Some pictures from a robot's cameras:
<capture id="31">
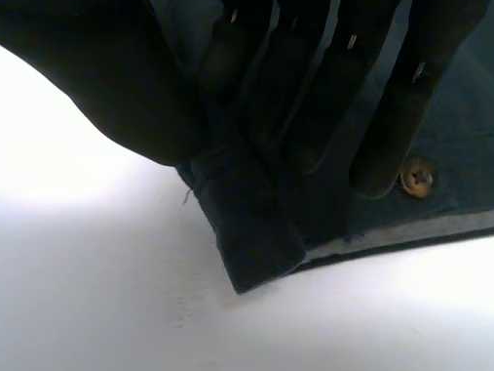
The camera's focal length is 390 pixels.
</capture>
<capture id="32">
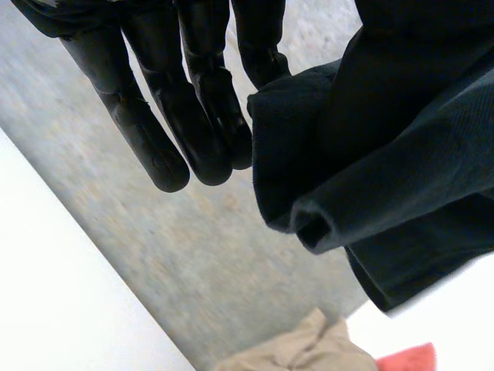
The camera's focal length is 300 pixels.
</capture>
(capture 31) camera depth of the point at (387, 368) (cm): 18
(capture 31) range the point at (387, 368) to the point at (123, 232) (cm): 14
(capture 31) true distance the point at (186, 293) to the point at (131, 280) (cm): 3
